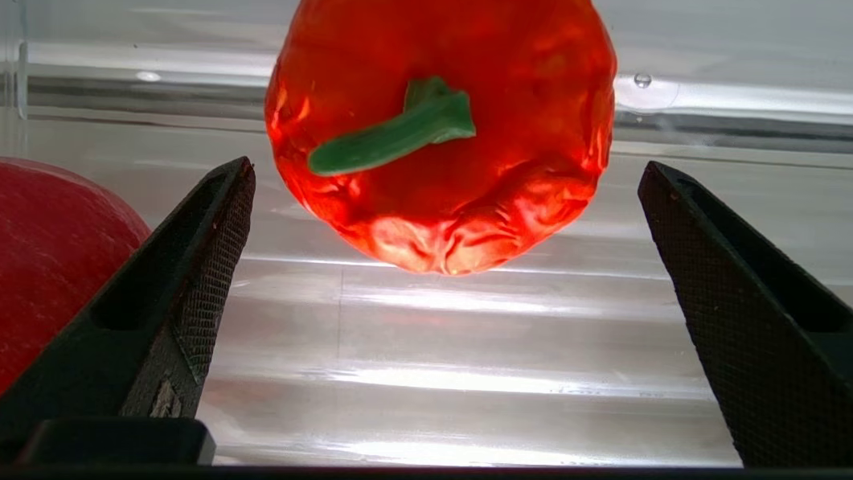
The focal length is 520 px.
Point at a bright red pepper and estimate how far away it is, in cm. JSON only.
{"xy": [445, 95], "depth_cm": 9.5}
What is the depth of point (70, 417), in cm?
5.6
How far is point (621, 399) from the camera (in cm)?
17.3
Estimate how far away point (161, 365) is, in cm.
7.3
